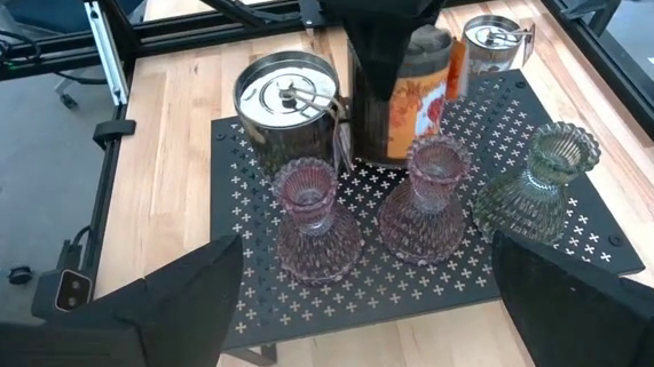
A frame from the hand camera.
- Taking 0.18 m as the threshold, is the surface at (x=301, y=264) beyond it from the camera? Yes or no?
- Yes
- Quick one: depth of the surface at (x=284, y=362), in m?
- 0.379 m
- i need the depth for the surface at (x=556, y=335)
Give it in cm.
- 7.9 cm
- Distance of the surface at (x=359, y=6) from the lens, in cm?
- 17.4 cm
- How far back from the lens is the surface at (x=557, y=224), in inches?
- 10.6 in
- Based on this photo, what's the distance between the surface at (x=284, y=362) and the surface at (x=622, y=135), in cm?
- 51.9 cm
